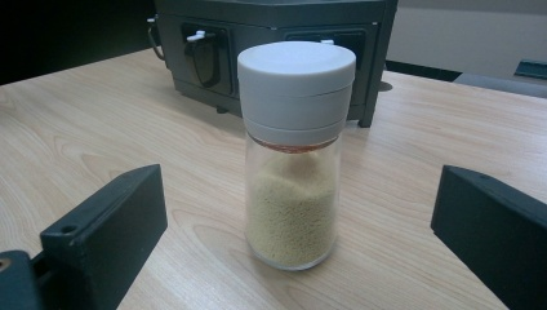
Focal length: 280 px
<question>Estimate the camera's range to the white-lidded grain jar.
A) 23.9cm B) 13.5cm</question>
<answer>B)</answer>
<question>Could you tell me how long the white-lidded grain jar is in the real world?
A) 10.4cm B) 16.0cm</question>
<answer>B)</answer>
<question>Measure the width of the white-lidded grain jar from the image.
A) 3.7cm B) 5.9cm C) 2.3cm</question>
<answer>B)</answer>
